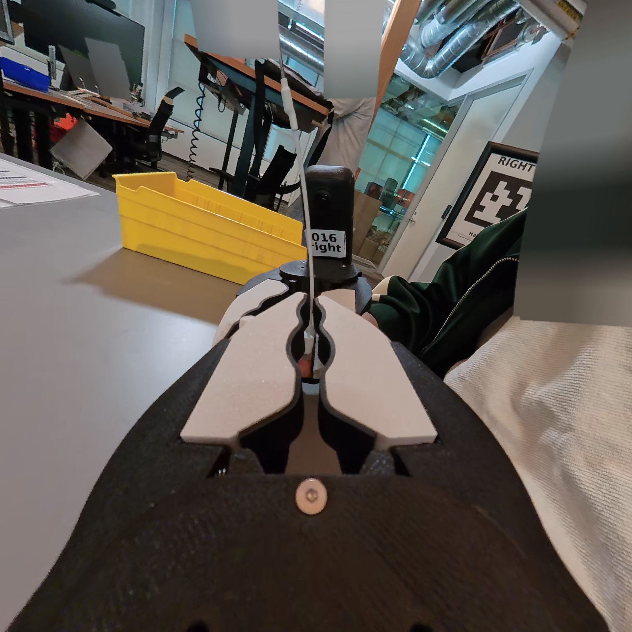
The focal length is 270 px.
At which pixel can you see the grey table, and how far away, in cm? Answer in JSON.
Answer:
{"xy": [68, 325], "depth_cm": 24.9}

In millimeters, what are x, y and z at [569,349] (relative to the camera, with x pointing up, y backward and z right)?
(-28, -220, 210)

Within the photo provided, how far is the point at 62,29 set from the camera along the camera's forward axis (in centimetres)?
400.8

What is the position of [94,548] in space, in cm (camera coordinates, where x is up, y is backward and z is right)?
(-4.1, -4.7, -3.9)

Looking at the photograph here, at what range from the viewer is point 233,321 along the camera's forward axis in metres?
0.167

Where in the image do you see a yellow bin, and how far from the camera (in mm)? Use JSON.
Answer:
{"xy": [205, 225], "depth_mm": 393}

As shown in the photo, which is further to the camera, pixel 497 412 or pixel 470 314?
pixel 470 314

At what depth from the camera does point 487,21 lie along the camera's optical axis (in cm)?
241.4

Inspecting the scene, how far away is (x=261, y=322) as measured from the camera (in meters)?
0.104

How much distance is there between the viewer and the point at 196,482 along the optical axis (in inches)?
2.19

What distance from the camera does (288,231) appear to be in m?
0.599

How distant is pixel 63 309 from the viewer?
263 mm

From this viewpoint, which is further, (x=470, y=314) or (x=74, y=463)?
(x=470, y=314)

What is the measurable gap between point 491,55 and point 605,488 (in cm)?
428.5

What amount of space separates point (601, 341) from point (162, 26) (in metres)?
7.781

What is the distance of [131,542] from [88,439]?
185 millimetres

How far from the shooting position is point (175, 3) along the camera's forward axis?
15.818 ft

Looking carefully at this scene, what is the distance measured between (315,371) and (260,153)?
9.098ft

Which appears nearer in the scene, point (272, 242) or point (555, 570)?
point (555, 570)
